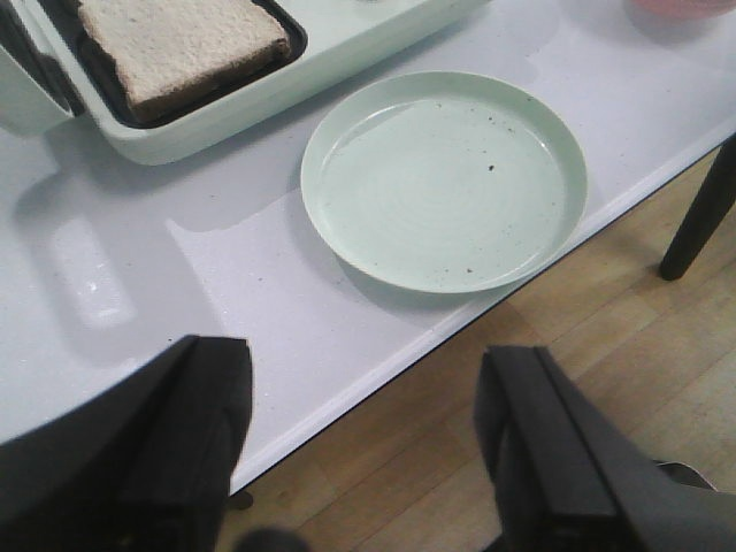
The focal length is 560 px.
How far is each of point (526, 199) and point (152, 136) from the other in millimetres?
237

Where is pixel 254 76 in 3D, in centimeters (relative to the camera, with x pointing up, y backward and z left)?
(11.2, -36.5, 7.4)

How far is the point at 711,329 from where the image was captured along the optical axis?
1.13m

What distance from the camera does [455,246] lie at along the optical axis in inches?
13.83

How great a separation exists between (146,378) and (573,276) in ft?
3.98

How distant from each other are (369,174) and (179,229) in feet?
0.43

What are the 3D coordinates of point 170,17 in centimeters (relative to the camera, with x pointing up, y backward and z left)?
(14.7, -35.9, 12.5)

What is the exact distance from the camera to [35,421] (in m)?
0.31

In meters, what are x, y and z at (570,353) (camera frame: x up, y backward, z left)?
(-0.204, -1.121, -0.399)

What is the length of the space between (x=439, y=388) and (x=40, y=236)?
84.5 centimetres

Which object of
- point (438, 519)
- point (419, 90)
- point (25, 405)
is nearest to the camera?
point (25, 405)

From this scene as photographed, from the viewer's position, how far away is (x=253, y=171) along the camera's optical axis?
399 millimetres

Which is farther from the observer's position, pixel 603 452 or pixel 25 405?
pixel 25 405

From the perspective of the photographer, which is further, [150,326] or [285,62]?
[285,62]

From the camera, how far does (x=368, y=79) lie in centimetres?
44.2

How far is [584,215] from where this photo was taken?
367mm

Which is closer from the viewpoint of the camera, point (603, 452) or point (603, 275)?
point (603, 452)

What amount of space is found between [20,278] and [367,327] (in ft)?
0.73

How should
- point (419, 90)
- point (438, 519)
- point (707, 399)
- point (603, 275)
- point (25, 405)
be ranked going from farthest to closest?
1. point (603, 275)
2. point (707, 399)
3. point (438, 519)
4. point (419, 90)
5. point (25, 405)

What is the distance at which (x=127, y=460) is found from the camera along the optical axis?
0.255ft

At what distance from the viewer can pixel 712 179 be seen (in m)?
0.92

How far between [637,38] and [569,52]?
58 mm

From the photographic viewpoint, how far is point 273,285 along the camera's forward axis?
0.35m
